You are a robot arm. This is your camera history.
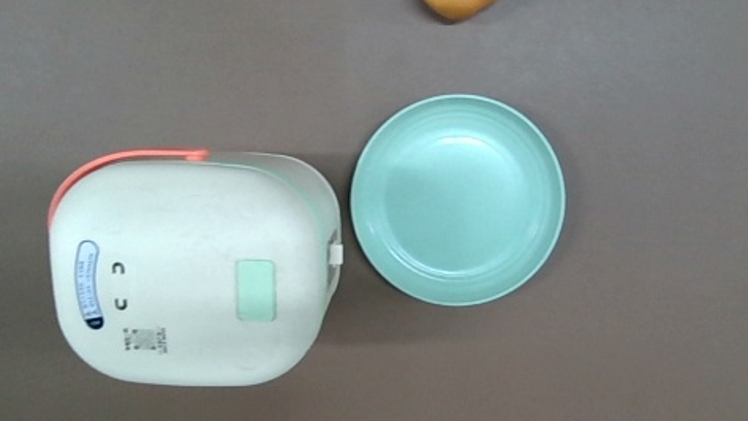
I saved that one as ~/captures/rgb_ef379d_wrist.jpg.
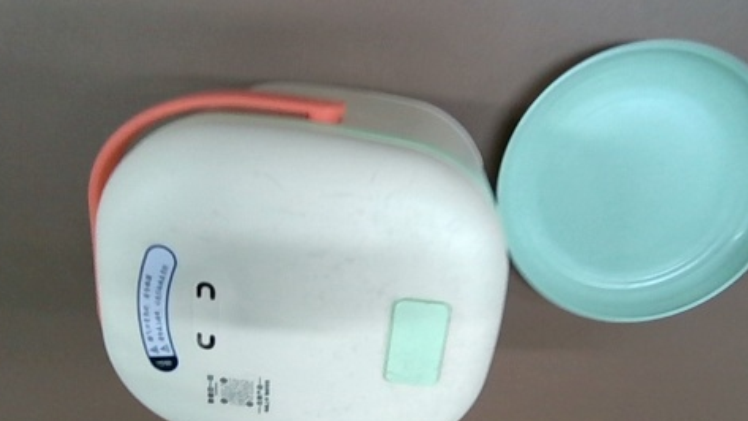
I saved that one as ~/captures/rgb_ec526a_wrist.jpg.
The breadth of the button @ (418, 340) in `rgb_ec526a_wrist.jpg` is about 2.5 cm.
